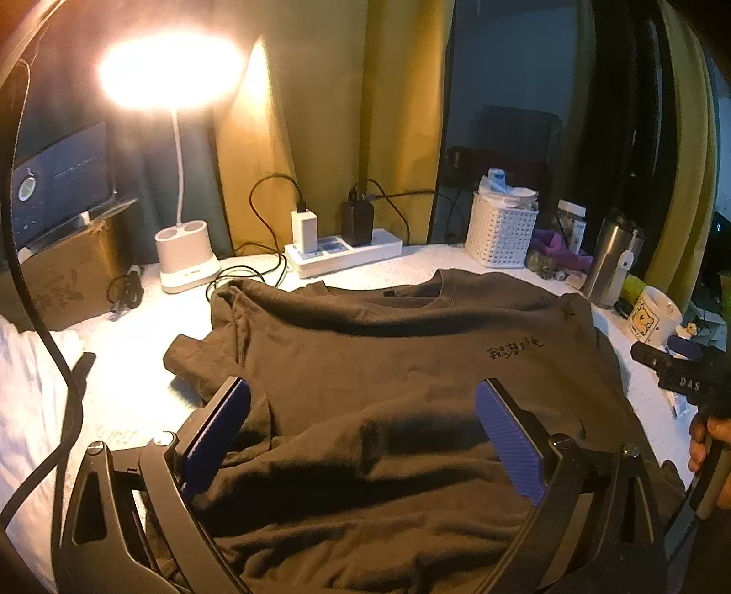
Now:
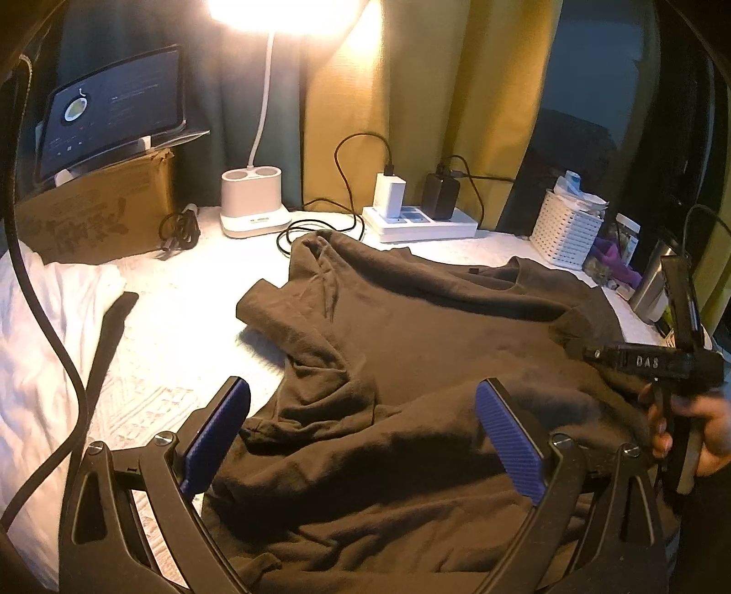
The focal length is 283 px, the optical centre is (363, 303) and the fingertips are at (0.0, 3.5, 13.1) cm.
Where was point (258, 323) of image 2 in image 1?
[179, 373]
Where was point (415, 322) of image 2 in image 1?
[322, 354]
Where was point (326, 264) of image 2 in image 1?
[239, 311]
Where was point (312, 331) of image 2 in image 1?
[218, 376]
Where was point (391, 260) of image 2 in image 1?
[295, 298]
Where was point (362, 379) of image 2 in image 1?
[258, 415]
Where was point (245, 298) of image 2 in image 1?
[168, 352]
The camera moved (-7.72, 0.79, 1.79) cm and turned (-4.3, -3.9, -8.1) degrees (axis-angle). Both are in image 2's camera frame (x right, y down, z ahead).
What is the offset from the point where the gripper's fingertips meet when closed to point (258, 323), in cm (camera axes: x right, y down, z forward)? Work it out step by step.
Same point in image 1: (179, 373)
Lens distortion: too large to triangulate
Depth by eye ≈ 20.8 cm
Right of the camera ≈ -8.1 cm
Down from the camera ≈ 1.6 cm
From the fingertips = (right, down, depth) − fingertips = (-8.1, 1.6, 20.8) − (0.0, 3.5, 13.1) = (-8.1, -1.9, 7.7) cm
Would the fingertips close on that exact spot? no
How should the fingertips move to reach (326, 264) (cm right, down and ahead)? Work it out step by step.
Same point in image 1: (239, 311)
Lens distortion: too large to triangulate
Depth by eye ≈ 27.8 cm
Right of the camera = (x − centre x) × depth / focal length = (326 − 363) × 27.8 / 283 = -3.6 cm
Down from the camera = (y − centre y) × depth / focal length = (264 − 303) × 27.8 / 283 = -3.8 cm
From the fingertips = (right, down, depth) − fingertips = (-3.6, -3.8, 27.8) − (0.0, 3.5, 13.1) = (-3.6, -7.3, 14.7) cm
Would the fingertips close on that exact spot? no
